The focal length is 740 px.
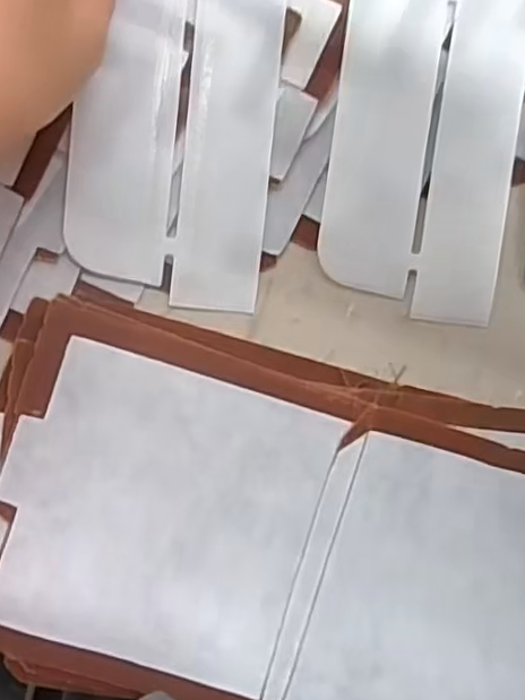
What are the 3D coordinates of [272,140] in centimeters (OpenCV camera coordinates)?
(0.3, -7.3, 26.4)

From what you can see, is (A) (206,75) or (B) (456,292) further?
(B) (456,292)

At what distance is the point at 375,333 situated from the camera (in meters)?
0.280

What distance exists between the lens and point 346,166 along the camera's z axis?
0.884 ft

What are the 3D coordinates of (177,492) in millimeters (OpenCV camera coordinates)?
(-30, 50, 256)

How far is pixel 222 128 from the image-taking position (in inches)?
10.18

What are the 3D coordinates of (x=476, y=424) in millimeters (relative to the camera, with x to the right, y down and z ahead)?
(80, 29, 289)

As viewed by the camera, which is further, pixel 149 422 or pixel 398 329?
pixel 398 329

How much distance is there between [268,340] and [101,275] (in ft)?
0.212

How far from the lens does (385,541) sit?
272 millimetres

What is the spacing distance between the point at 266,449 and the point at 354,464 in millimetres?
33

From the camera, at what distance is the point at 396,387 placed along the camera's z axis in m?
0.279

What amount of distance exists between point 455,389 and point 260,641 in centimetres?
11.8

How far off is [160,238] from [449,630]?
0.178 meters

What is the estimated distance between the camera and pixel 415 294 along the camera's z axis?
28.1cm

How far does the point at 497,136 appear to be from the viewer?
0.932 ft

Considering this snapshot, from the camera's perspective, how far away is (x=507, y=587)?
283 mm

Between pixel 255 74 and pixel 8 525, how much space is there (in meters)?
0.178

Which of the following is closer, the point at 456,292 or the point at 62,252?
the point at 62,252

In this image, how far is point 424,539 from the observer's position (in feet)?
0.907

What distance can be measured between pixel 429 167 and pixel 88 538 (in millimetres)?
180
